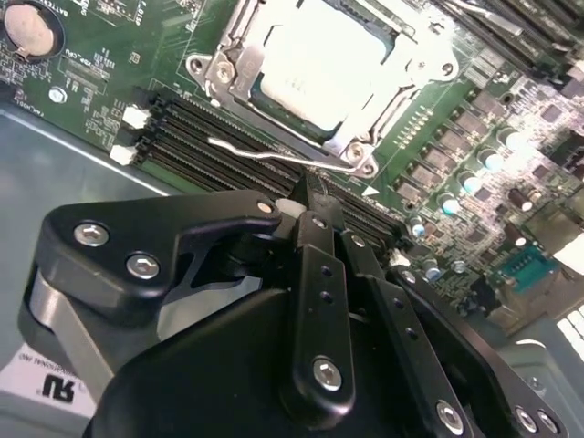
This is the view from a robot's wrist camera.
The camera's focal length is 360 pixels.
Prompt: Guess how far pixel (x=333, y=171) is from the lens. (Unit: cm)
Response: 18.3 centimetres, roughly.

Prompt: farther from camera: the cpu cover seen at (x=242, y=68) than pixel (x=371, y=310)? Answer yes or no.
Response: yes

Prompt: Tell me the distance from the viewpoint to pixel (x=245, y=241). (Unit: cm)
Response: Looks like 10.5 centimetres.

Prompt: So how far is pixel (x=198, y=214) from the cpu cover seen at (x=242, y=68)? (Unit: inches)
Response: About 3.4 inches apart.

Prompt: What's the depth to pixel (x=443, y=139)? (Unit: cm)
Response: It's about 16.5 centimetres away.

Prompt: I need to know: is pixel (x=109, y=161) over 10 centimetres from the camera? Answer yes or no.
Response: yes

